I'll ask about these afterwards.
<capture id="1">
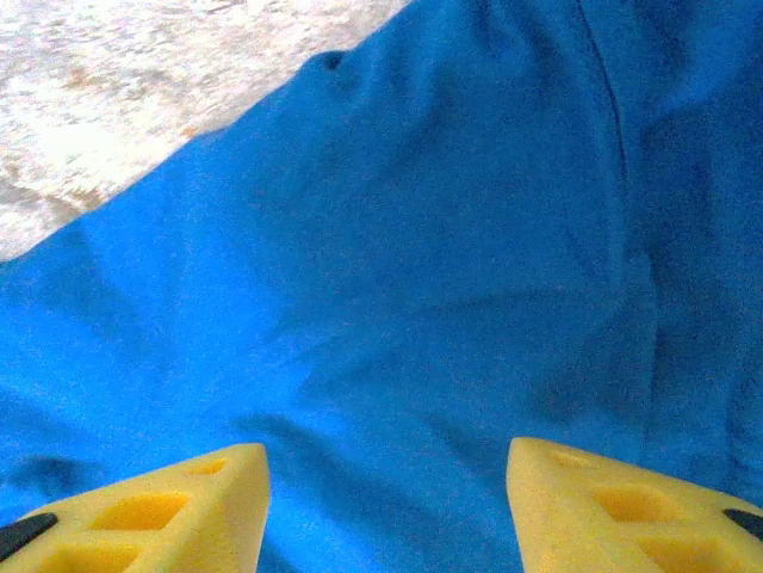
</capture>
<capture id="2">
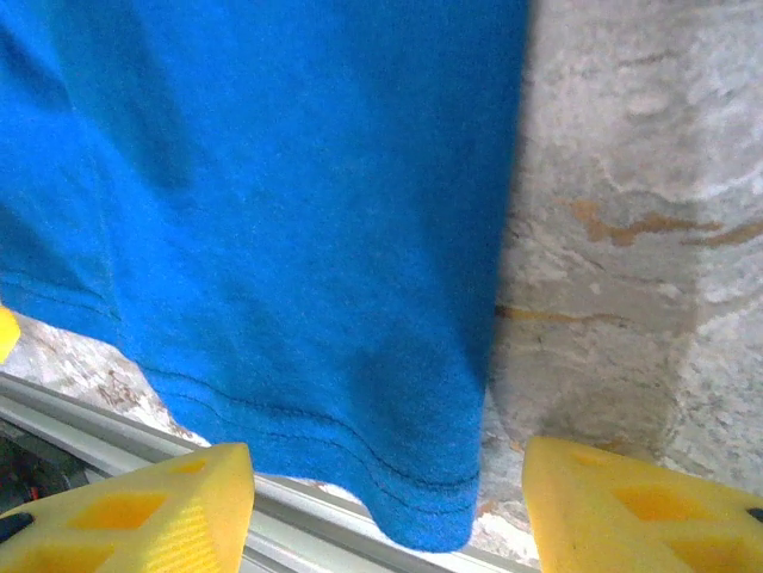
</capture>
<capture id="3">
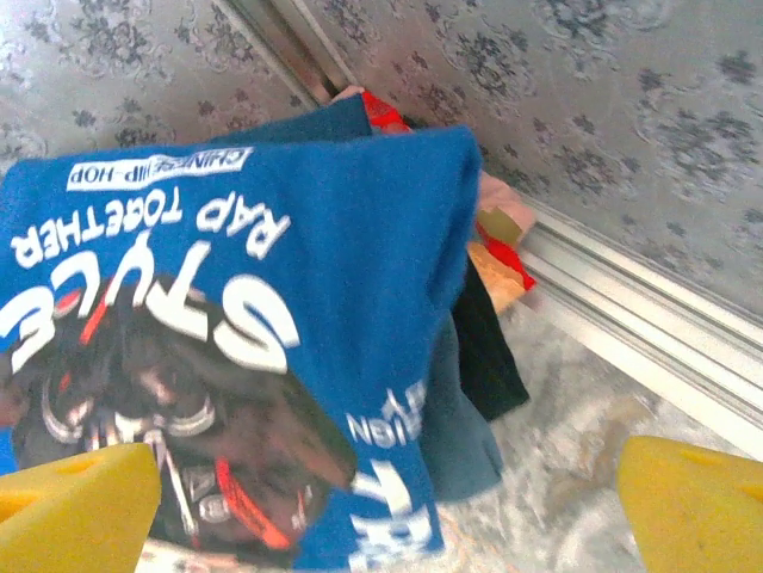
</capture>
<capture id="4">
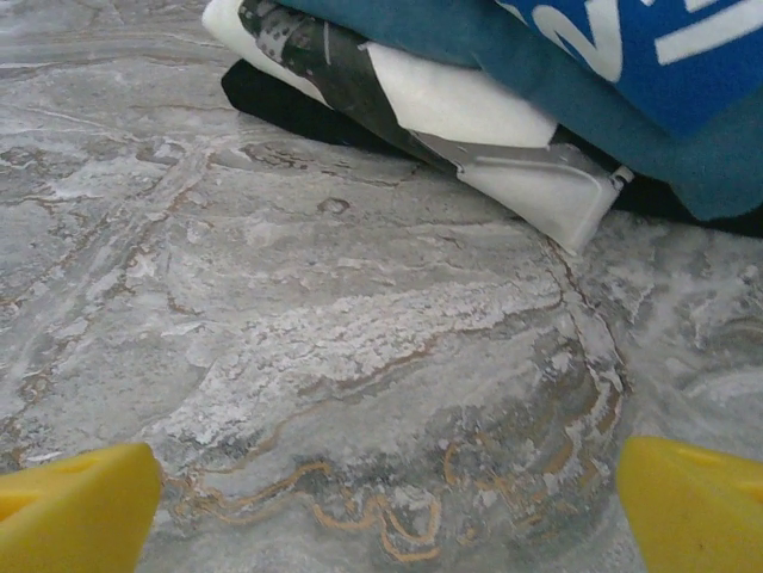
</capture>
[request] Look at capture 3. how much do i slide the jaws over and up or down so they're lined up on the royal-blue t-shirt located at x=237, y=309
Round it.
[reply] left 2 in / up 0 in
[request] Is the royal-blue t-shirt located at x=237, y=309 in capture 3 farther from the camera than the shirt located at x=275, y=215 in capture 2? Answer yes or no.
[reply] yes
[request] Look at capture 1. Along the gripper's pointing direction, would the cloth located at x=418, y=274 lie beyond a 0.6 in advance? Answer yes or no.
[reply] yes
